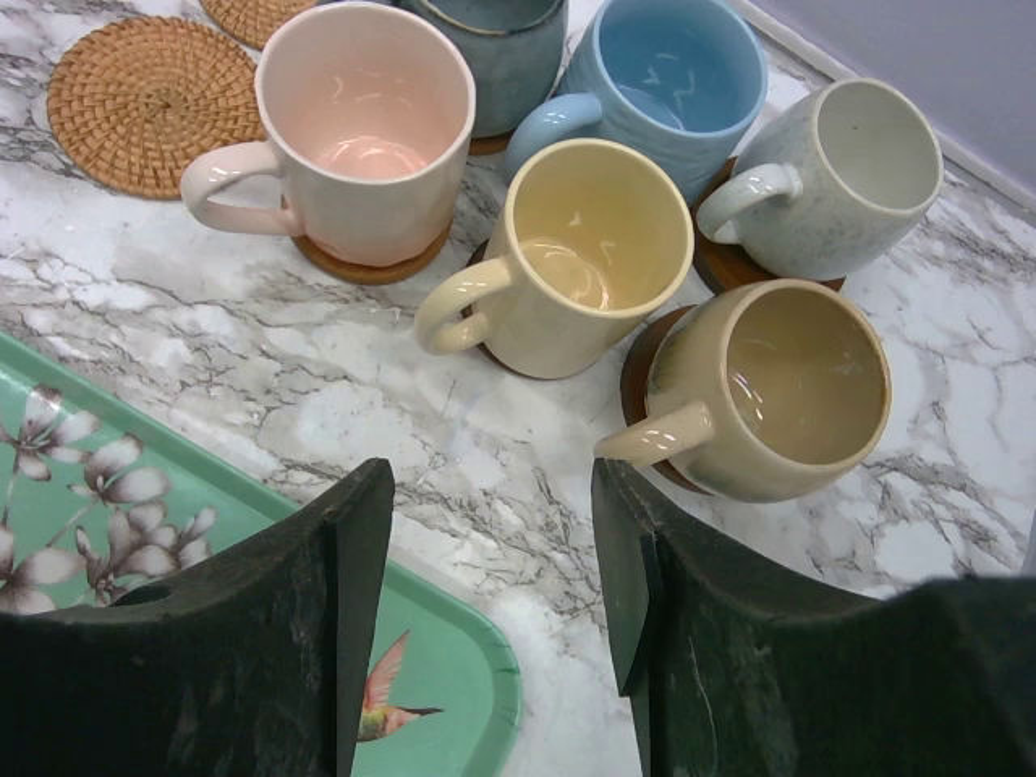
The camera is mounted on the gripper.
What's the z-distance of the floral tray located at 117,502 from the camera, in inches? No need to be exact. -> ~11 inches.
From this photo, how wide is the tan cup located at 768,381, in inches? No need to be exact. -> ~4 inches.
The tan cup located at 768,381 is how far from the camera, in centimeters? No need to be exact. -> ~34 centimeters.
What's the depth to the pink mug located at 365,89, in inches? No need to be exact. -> ~12 inches.
